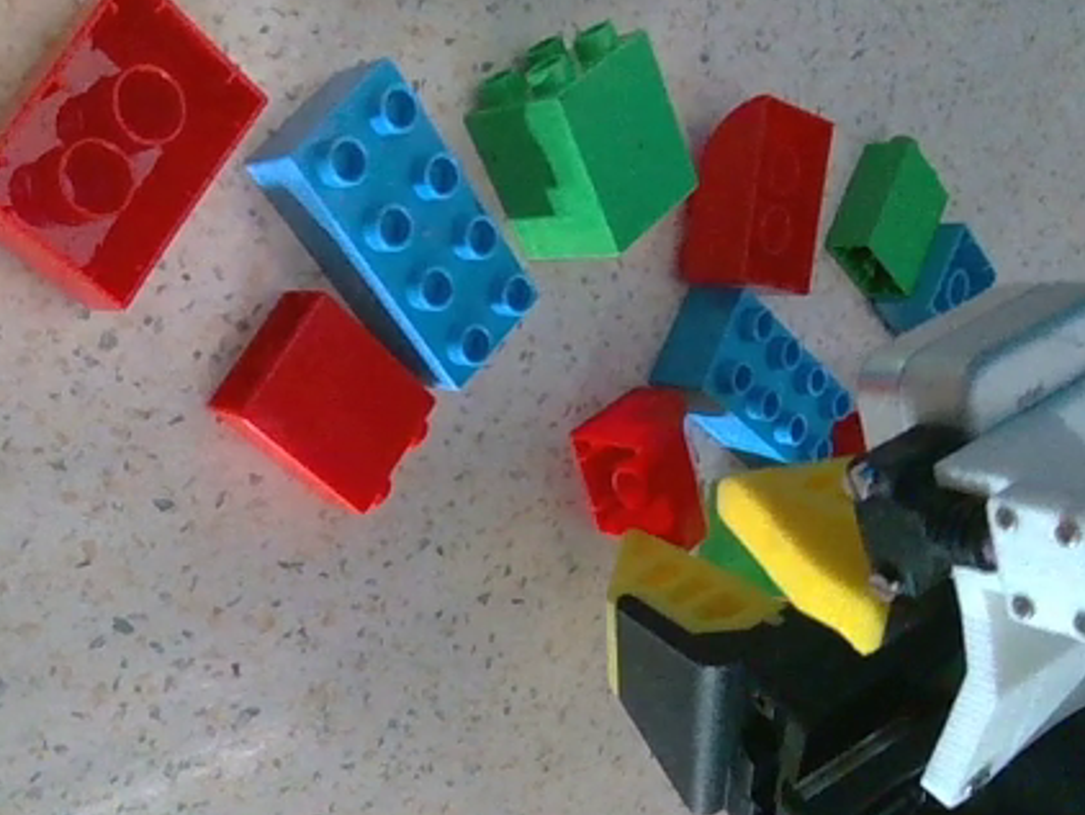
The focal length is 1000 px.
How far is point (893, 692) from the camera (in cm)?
18.7
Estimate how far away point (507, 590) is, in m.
0.27
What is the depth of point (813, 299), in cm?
32.2
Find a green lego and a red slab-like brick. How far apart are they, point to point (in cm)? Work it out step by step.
Green lego: at (883, 230), depth: about 31.1 cm
Red slab-like brick: at (134, 114), depth: about 16.9 cm
Offset in the image plane: about 19.7 cm
Depth offset = 31.1 - 16.9 = 14.2 cm
Straight-line distance = sqrt(offset in the image plane^2 + depth offset^2) = sqrt(19.7^2 + 14.2^2) = 24.3 cm
